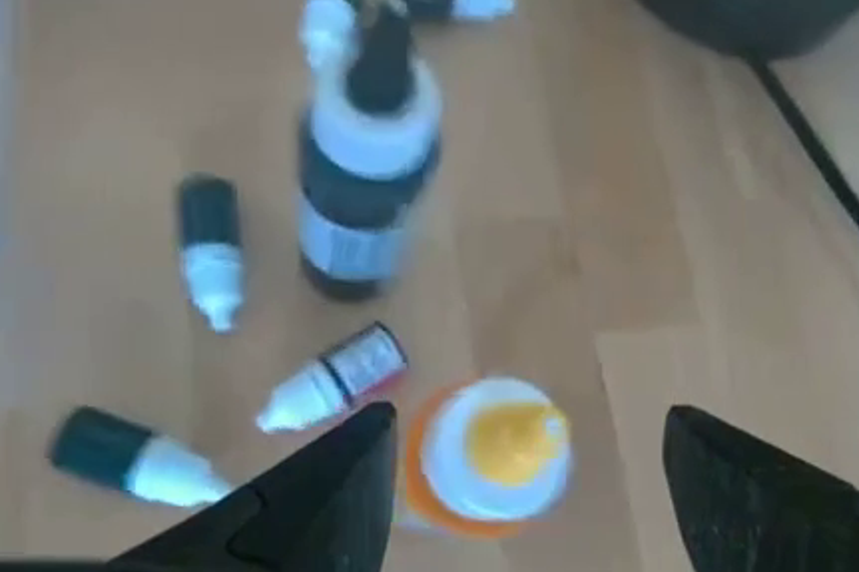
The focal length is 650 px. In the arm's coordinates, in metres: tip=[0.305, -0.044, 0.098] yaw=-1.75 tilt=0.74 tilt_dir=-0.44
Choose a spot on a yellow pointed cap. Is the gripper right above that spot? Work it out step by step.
Yellow pointed cap: pixel (517, 431)
Where the gripper would land: (524, 453)
Error right in the picture ≈ -0.002 m
Error up in the picture ≈ 0.004 m
Picture right, in the arm's axes = (cos(yaw), sin(yaw)) = (cos(-1.75), sin(-1.75)) = (-0.178, -0.984)
Picture up, in the arm's axes = (-sin(yaw), cos(yaw)) = (0.984, -0.178)
Move = error right × picture right + error up × picture up = -0.002 × (-0.178, -0.984) + 0.004 × (0.984, -0.178) = (0.004, 0.001) m
Goal = tip + move = (0.305, -0.044) + (0.004, 0.001) = (0.309, -0.043) m
Distance to move = √(0.004² + 0.001²) = 0.004 m
Lined up (within 0.02 m)? 0.004 < 0.02, so yes
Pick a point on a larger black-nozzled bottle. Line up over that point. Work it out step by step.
Larger black-nozzled bottle: pixel (371, 122)
Where the gripper would land: (524, 453)
Error right in the picture ≈ -0.030 m
Error up in the picture ≈ 0.071 m
Picture right, in the arm's axes = (cos(yaw), sin(yaw)) = (cos(-1.75), sin(-1.75)) = (-0.178, -0.984)
Picture up, in the arm's axes = (-sin(yaw), cos(yaw)) = (0.984, -0.178)
Move = error right × picture right + error up × picture up = -0.030 × (-0.178, -0.984) + 0.071 × (0.984, -0.178) = (0.075, 0.017) m
Goal = tip + move = (0.305, -0.044) + (0.075, 0.017) = (0.380, -0.027) m
Distance to move = √(0.075² + 0.017²) = 0.077 m
Lined up before the move (within 0.02 m)? 0.077 ≥ 0.02, so no
